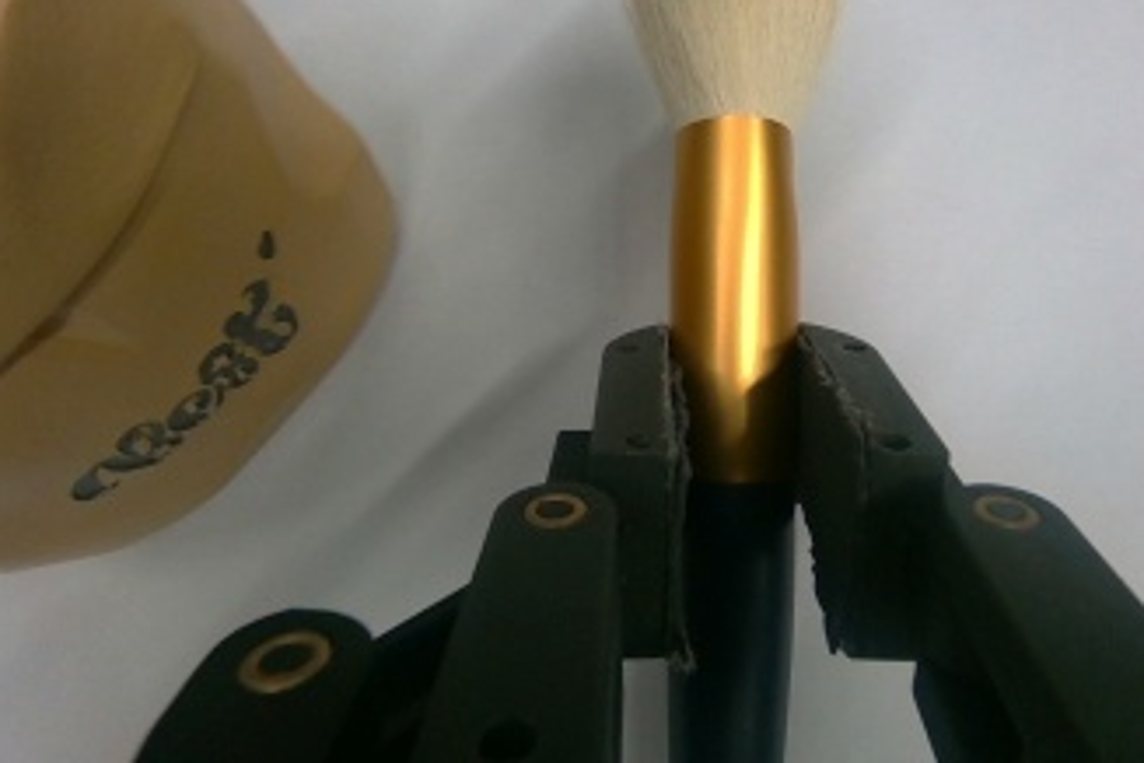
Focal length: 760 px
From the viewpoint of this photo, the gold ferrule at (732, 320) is 9.1 centimeters away.
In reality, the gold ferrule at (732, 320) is 1.5 centimeters wide.
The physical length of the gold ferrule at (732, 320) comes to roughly 4.4 centimeters.
